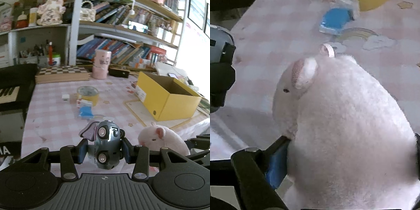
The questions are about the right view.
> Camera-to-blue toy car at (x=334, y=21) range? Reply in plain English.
It's about 15 inches away.
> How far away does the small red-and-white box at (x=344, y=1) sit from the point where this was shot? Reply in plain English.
Somewhere near 15 inches.
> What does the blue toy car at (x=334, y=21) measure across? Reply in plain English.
It's about 2 inches across.
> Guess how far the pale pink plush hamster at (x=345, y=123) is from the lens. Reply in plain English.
That's 4 inches.
